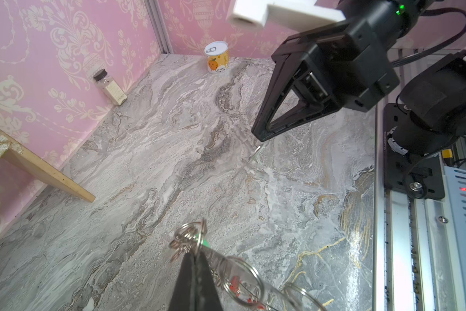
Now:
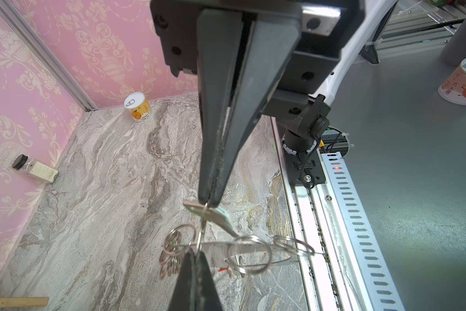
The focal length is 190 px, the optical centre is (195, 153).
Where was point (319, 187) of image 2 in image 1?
[430, 202]
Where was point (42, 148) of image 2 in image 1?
[119, 71]
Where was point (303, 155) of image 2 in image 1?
[417, 157]
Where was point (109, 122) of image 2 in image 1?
[182, 67]
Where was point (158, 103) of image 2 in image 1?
[237, 61]
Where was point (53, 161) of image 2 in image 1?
[124, 88]
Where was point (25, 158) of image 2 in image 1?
[105, 73]
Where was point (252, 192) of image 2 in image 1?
[329, 178]
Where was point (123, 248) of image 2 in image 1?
[169, 182]
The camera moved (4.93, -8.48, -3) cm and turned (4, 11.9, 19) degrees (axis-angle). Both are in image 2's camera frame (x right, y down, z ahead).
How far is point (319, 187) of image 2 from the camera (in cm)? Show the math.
Same point in image 1: (430, 202)
Lens distortion: small
With the camera's turn undone = (430, 202) rotated by (-4, -11.9, -19) degrees = (355, 146)
Shift in y = 146 - 187 = -41 px
Pixels from centre = 146 - 153 = -7 px
Depth = (focal length * move down - pixels from centre * move ahead) / shift = (190 * (-8.48) - (-7) * (-3)) / (-41) = (-1611.2 - 21) / (-41) = -1632.2 / (-41) = 39.8 cm
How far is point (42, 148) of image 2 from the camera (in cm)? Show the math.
Same point in image 1: (119, 71)
Lens distortion: small, but non-square pixels can throw off triangulation
Depth: about 64.1 cm
